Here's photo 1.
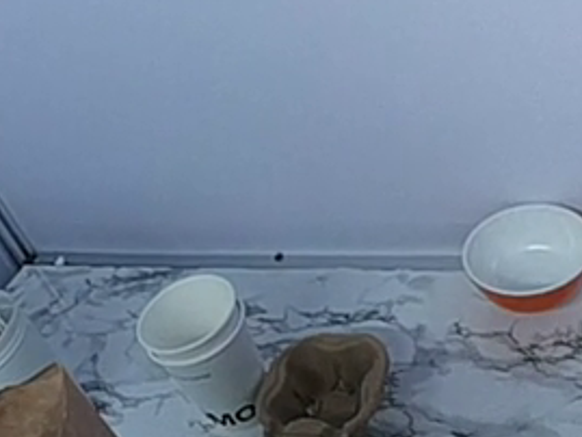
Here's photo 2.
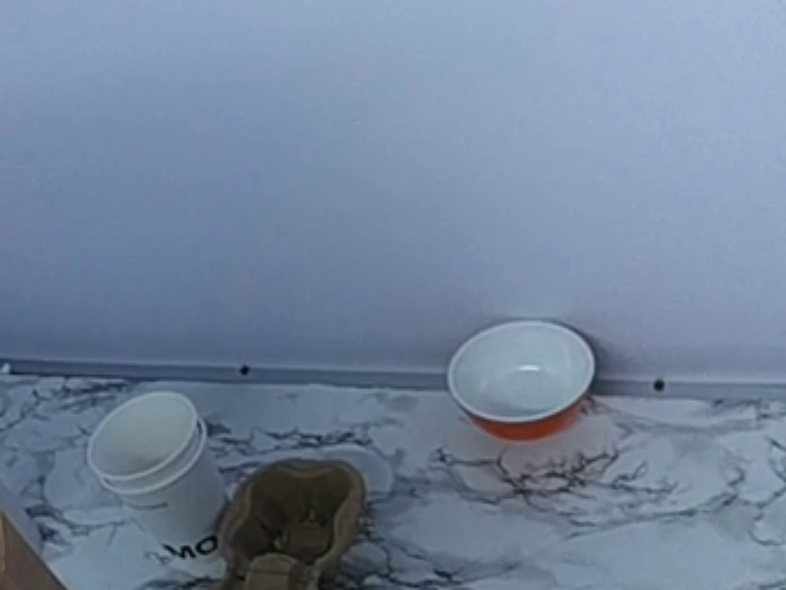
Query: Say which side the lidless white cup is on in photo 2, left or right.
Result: Left
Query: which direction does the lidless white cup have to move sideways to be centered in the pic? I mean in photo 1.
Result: Right
